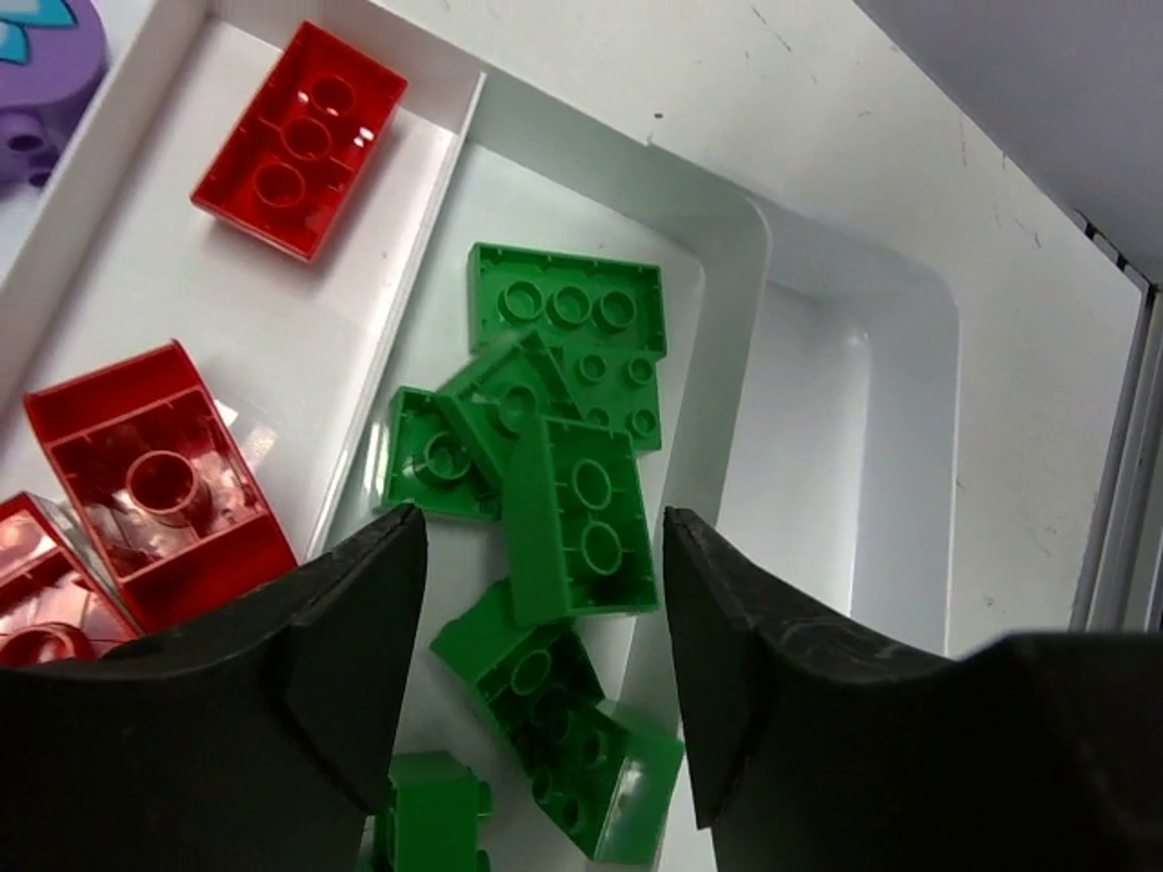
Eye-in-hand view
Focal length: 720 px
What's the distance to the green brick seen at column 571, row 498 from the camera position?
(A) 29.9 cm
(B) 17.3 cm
(B)
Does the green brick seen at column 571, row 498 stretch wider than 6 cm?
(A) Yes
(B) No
(B)
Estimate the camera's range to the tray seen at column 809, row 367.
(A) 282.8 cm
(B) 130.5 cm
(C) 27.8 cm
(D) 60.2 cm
(C)
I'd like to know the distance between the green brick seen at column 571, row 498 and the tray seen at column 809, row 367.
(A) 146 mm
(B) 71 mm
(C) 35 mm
(A)
